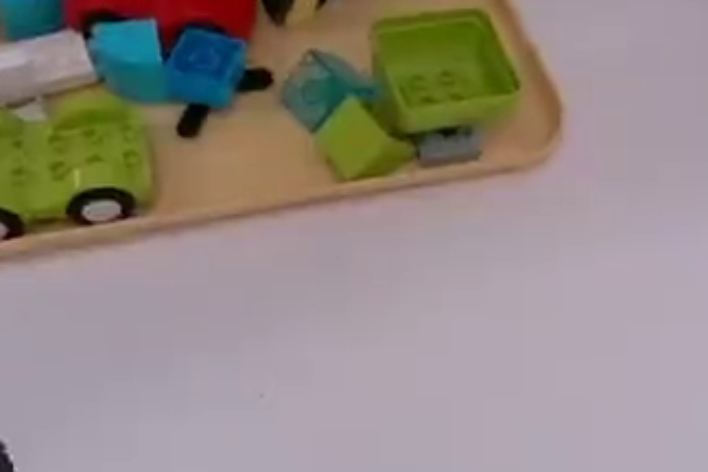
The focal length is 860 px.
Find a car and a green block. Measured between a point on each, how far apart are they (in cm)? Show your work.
Car: pixel (9, 173), depth ≈ 37.9 cm
Green block: pixel (355, 143), depth ≈ 41.2 cm
Difference in the image plane ≈ 15.2 cm
Depth difference = 41.2 - 37.9 = 3.3 cm
Distance = sqrt(difference in the image plane^2 + depth difference^2) = sqrt(15.2^2 + 3.3^2) = 15.6 cm
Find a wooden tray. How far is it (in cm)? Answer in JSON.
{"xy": [252, 162], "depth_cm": 42.6}
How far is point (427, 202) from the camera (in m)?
0.43
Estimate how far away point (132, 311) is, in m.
0.37
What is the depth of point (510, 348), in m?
0.38
